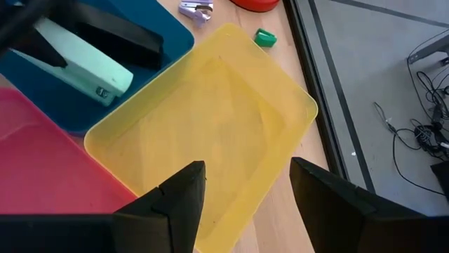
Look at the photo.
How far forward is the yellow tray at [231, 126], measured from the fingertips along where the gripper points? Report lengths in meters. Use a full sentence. In the pointing direction, the distance still to close between the jaws and the yellow tray at [231, 126] is 0.230 m.
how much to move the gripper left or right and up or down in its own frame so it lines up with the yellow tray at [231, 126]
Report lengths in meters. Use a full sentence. In the gripper frame, pointing the fingers straight at the yellow tray at [231, 126] calls for a shift of 0.002 m left and 0.065 m down.
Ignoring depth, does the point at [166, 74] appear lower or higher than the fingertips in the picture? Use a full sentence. The point at [166, 74] is higher in the picture.
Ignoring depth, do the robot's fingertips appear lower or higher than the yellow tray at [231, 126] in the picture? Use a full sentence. The robot's fingertips are lower in the picture.
